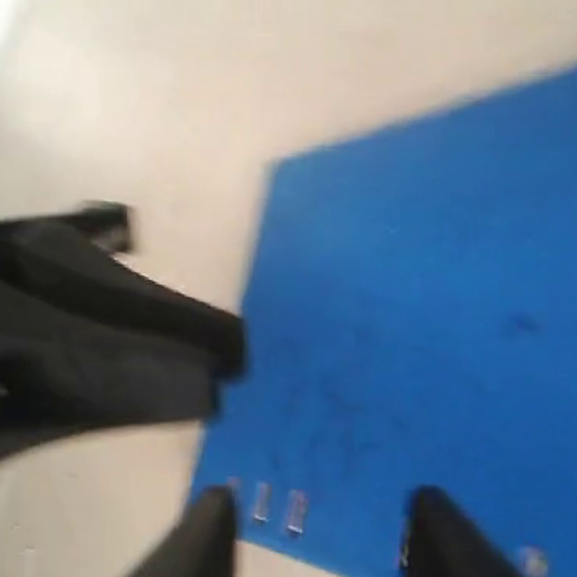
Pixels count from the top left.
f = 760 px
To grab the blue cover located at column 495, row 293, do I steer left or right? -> Right.
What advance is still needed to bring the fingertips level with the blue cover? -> 10.1 cm.
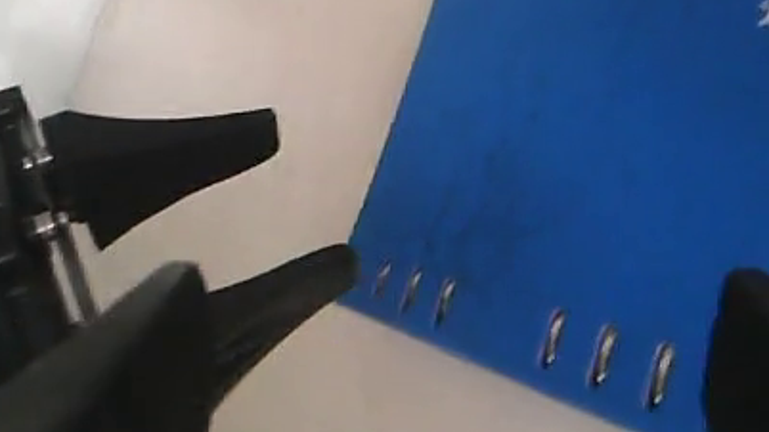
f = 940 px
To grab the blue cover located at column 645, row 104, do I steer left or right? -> Right.
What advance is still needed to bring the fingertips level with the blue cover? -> 14.1 cm.
